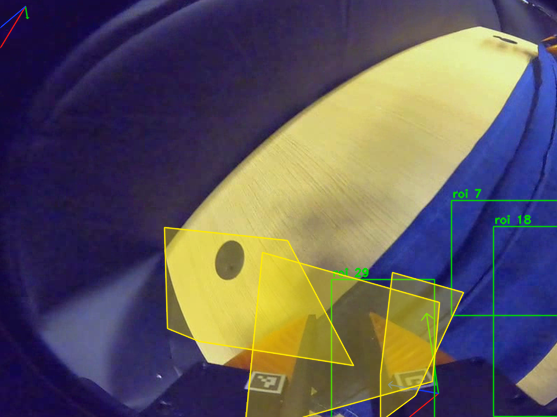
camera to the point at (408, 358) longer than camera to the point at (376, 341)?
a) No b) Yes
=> a
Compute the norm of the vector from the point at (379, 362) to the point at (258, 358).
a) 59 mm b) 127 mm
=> a
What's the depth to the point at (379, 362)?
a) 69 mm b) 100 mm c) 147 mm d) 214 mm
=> a
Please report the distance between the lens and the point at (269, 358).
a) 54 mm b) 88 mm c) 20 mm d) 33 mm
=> b
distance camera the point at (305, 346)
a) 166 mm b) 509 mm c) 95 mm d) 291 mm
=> c
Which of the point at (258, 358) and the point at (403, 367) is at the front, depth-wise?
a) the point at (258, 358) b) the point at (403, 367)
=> b
